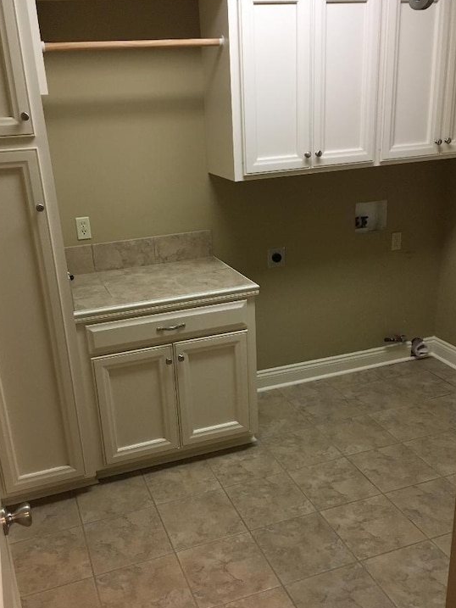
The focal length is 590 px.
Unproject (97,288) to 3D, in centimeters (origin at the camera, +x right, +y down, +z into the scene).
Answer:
(-62, -7, 280)

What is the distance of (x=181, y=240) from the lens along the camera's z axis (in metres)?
3.18

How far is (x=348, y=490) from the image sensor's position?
266cm

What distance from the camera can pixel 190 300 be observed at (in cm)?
266

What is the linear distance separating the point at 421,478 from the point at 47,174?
212cm

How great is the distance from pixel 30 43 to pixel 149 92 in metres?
0.91

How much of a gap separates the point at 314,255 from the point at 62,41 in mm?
1752

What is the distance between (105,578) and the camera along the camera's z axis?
2.20 metres

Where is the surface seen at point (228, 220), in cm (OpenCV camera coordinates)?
(0, -46, 326)

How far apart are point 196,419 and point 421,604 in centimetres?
126

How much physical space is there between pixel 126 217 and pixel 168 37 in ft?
2.91

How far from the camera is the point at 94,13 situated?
2.72 m

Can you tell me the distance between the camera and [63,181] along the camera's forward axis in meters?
2.89

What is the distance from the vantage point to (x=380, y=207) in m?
3.59

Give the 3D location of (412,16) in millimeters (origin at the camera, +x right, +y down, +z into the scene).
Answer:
(889, -1385, 2889)

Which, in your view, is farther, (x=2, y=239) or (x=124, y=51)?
(x=124, y=51)

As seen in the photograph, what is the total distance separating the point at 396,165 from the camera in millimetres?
3515

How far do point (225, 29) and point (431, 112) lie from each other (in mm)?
1177

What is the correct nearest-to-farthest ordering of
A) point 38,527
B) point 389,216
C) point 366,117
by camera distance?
1. point 38,527
2. point 366,117
3. point 389,216

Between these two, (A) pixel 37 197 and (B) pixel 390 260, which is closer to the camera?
(A) pixel 37 197

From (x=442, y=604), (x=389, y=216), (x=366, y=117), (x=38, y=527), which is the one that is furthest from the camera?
(x=389, y=216)

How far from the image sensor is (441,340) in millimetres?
3953

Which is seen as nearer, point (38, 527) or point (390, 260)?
point (38, 527)
